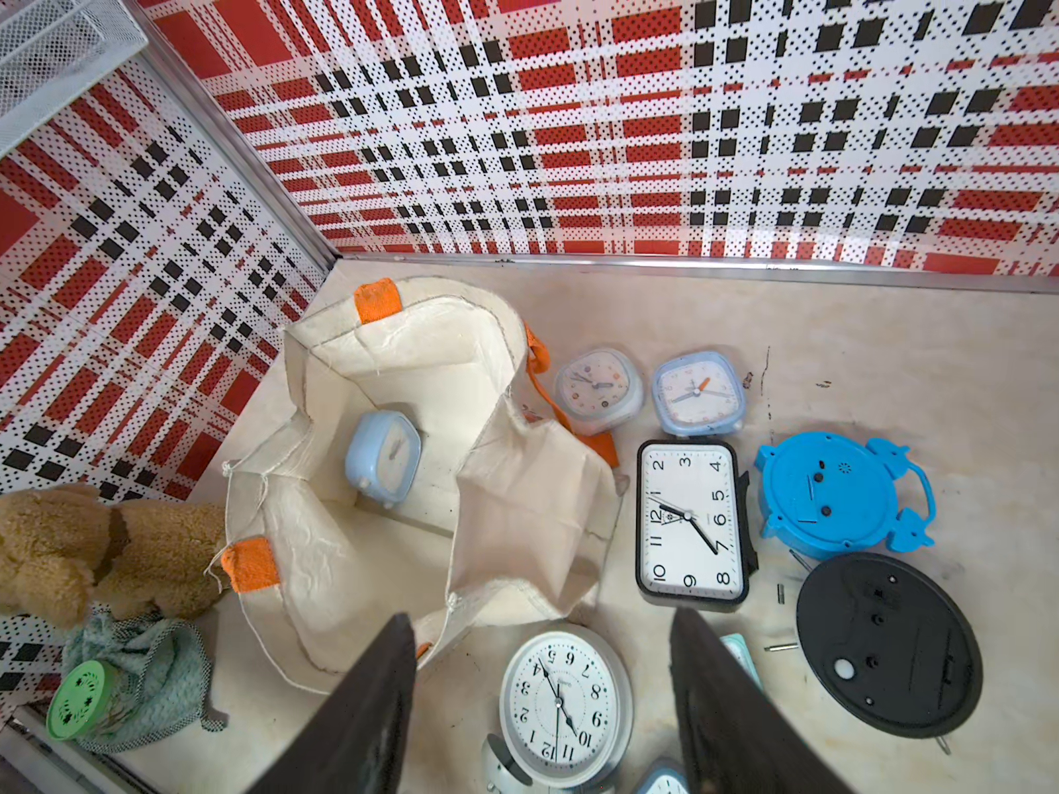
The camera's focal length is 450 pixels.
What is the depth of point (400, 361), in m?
0.466
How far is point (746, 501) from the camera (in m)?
0.456
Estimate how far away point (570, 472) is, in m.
0.382
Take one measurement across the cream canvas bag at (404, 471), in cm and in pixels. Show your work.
Real span ≈ 27.1 cm
Opposite edges: (226, 532), (551, 421)
Span in pixels = √((551 − 226)² + (532 − 421)²) = 343 px
